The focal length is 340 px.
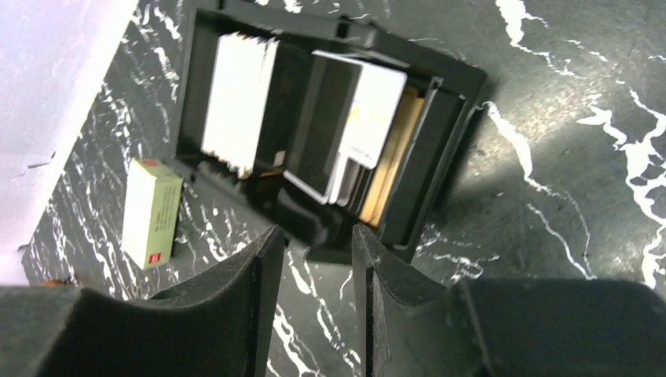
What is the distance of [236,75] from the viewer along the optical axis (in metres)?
0.226

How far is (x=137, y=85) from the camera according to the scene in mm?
404

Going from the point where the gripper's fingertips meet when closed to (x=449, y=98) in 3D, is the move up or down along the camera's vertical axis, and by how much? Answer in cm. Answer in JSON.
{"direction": "up", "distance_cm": 6.5}

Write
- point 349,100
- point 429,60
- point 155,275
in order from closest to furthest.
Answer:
point 429,60 → point 349,100 → point 155,275

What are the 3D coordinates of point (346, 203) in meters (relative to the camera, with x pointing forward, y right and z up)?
(0.224, 0.009, -0.007)

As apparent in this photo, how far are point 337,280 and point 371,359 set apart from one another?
186mm

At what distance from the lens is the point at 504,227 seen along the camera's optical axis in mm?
199

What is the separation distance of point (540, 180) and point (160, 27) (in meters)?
0.389

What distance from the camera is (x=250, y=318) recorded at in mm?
92

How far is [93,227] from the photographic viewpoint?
1.735 feet

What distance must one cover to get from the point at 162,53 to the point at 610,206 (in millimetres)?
413

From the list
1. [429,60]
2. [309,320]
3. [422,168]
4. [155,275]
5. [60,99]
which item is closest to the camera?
[429,60]

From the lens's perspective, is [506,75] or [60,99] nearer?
[506,75]

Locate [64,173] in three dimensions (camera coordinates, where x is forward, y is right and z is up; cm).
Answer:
(56.7, -45.4, 3.0)

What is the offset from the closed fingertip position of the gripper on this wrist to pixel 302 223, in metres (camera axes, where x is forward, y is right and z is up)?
(0.055, -0.011, -0.001)

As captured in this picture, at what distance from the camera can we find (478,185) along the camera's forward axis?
20.4 centimetres

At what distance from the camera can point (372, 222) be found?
214 millimetres

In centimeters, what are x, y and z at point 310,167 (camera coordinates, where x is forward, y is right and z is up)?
(23.5, -1.6, 1.7)

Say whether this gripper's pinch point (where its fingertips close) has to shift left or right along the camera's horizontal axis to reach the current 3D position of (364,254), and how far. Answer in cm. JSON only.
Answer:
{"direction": "right", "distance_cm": 1.7}

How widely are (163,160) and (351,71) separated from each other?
283 mm

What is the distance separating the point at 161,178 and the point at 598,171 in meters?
0.360

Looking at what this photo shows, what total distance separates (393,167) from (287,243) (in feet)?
0.254

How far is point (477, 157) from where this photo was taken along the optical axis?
0.664 feet

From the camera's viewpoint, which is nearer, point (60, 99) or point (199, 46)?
point (199, 46)

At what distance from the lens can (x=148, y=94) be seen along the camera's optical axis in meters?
0.392

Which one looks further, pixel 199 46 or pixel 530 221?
pixel 199 46

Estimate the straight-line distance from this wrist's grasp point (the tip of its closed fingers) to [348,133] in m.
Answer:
0.077
